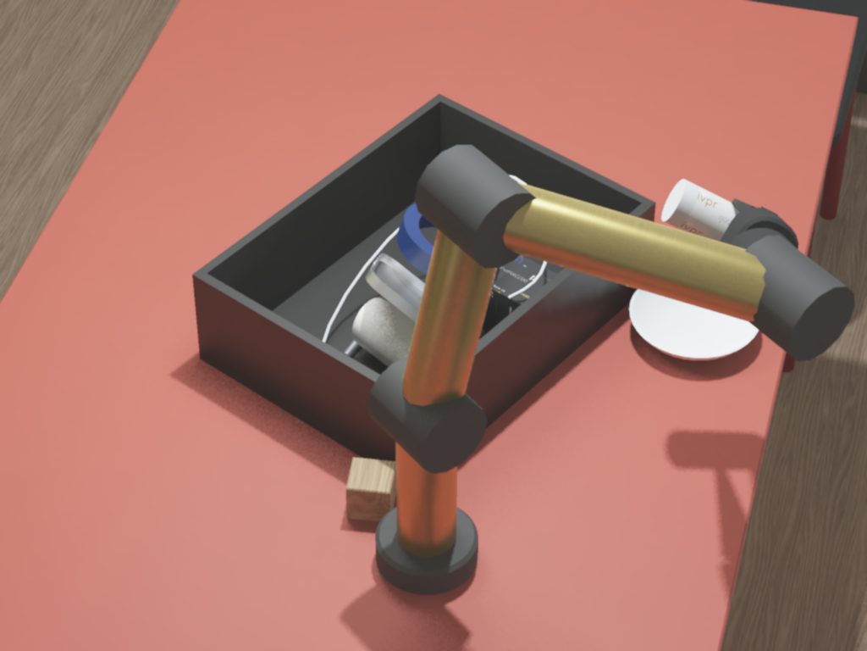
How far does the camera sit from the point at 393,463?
229.3 cm

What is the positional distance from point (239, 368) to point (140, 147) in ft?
1.387

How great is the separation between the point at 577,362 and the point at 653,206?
0.608 feet

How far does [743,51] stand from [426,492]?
3.145 feet

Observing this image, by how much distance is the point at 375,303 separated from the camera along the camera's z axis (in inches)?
95.70

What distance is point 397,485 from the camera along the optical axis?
2.176 meters

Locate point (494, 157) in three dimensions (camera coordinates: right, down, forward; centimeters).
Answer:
(6.8, -18.8, 259.2)

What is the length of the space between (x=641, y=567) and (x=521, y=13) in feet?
3.059

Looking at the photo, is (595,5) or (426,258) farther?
(595,5)

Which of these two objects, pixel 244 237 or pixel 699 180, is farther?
pixel 699 180

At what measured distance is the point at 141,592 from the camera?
222.7 centimetres

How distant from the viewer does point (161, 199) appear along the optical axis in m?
2.661

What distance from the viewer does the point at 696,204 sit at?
2.223 m

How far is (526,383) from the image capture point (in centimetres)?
241.8

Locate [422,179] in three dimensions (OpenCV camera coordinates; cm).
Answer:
(-1.0, -12.6, 199.5)

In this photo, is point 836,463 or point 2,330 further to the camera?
point 836,463

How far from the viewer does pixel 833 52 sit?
287.3 cm
